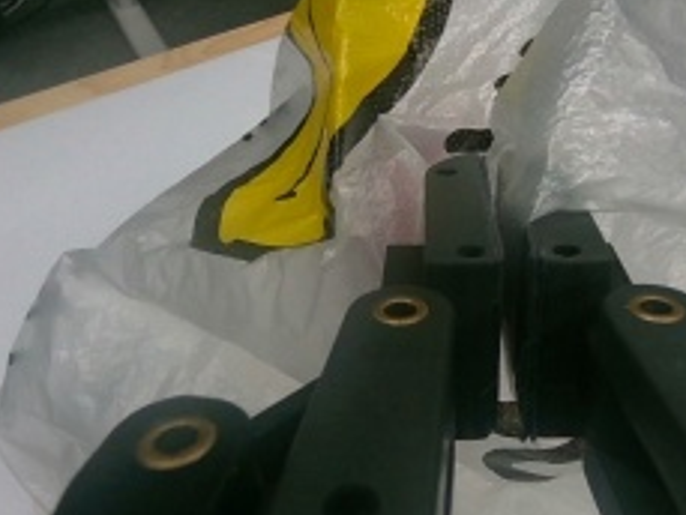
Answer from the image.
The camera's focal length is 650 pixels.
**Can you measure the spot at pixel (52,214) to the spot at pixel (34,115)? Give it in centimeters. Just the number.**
11

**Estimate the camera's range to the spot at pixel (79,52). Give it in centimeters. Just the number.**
163

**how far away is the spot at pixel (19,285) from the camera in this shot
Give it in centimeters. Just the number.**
32

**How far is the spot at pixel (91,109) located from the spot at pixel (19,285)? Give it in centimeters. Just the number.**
12

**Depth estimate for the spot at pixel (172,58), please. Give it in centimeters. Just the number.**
45

